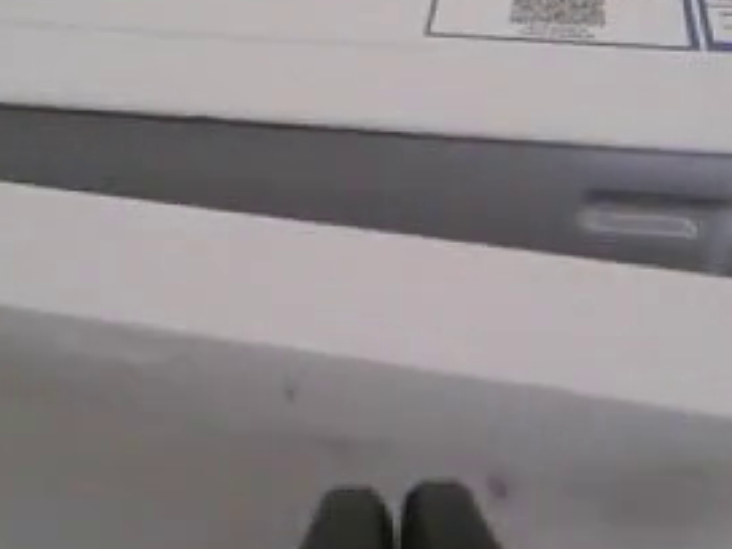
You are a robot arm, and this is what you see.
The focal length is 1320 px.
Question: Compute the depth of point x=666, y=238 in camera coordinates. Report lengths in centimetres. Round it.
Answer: Around 19 centimetres.

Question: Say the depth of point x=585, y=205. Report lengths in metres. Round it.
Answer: Around 0.19 metres.

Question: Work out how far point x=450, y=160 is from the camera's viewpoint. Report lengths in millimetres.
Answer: Around 191 millimetres.

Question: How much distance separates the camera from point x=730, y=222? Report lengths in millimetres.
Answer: Around 187 millimetres.

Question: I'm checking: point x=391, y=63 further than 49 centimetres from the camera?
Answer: No.

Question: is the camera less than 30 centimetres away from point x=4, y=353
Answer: Yes.

